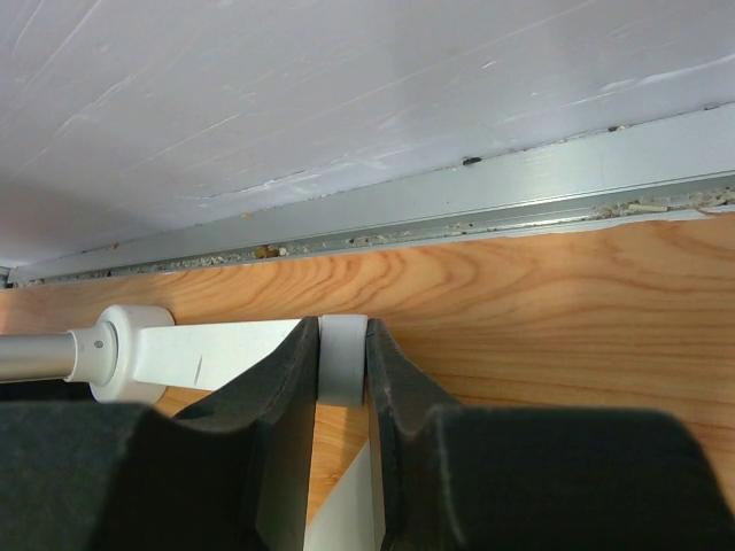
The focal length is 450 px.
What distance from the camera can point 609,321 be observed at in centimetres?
11.4

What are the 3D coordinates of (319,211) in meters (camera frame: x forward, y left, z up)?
(0.230, 0.023, 0.031)

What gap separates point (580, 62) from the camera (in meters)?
0.12

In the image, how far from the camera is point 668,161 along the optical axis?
0.13m

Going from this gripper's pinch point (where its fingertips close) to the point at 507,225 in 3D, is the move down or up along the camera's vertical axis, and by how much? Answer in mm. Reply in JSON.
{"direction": "up", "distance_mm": 37}

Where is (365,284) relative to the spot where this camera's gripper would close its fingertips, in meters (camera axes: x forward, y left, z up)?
(0.022, -0.007, 0.015)

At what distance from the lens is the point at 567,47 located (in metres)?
0.11

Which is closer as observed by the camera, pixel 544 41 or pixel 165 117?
pixel 544 41

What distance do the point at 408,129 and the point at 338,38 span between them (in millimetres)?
47

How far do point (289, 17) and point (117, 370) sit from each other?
0.20 metres

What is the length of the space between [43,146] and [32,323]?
0.34 metres

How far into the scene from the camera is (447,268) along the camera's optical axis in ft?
0.49

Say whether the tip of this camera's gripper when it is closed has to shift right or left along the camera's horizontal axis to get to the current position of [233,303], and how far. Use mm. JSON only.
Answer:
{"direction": "left", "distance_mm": 60}

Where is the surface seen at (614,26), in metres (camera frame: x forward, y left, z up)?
(0.106, -0.060, 0.059)

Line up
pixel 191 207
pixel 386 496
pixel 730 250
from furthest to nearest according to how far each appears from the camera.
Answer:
pixel 191 207 → pixel 730 250 → pixel 386 496

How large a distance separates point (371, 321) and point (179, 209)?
19.4 cm

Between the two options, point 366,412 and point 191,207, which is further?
point 191,207

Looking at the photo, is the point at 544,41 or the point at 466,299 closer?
the point at 544,41

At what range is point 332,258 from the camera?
187mm

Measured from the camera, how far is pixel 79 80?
0.15 m

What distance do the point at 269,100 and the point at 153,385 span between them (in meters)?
0.17

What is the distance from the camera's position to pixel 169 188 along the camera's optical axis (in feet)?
0.81

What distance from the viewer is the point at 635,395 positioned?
4.20 inches

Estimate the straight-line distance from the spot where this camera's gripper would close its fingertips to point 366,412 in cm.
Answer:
3.1

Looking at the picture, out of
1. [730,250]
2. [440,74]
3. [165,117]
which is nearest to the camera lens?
[730,250]

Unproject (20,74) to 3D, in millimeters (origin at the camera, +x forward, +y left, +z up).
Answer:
(154, 120, 69)

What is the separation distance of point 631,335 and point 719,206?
4.5cm
